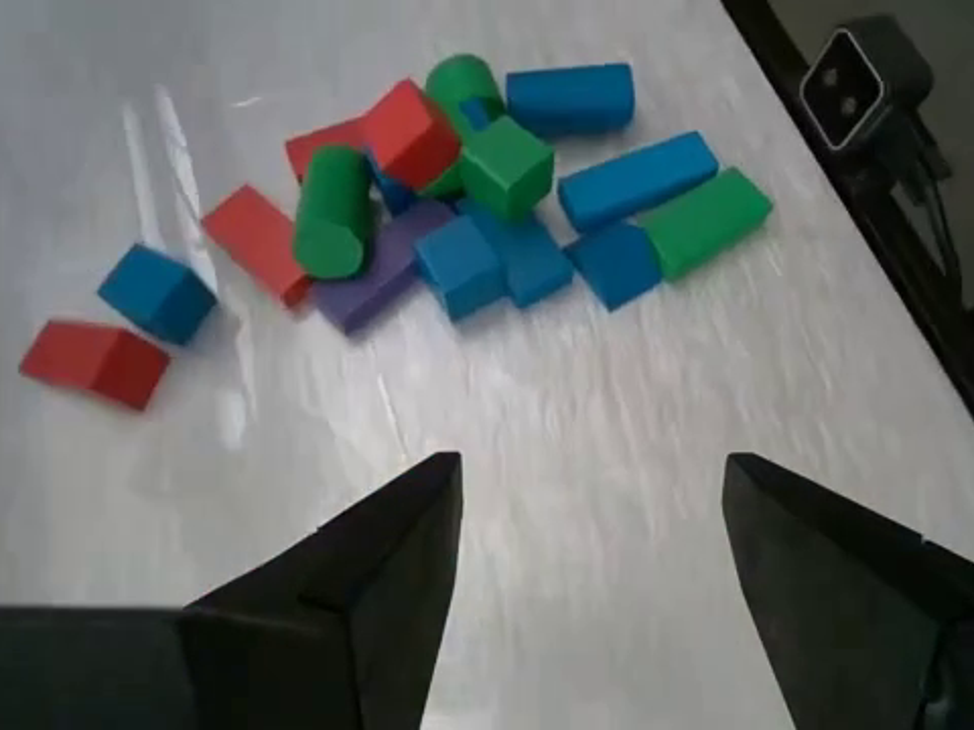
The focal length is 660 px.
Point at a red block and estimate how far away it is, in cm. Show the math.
Location: (86, 355)
Endpoints: (86, 390), (106, 324)
Size in the image = √((106 − 86)² + (390 − 324)²) = 69 px
True size ≈ 2.9 cm
Depth = focal length × true size ÷ size in the image = 660 × 2.9 ÷ 69 = 27.7 cm
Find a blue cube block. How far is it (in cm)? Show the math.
Location: (153, 290)
Endpoints: (136, 326), (179, 265)
Size in the image = √((179 − 136)² + (326 − 265)²) = 75 px
True size ≈ 3.1 cm
Depth = focal length × true size ÷ size in the image = 660 × 3.1 ÷ 75 = 27.3 cm
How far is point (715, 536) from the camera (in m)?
0.267
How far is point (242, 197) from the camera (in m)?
0.311
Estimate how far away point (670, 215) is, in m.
0.303
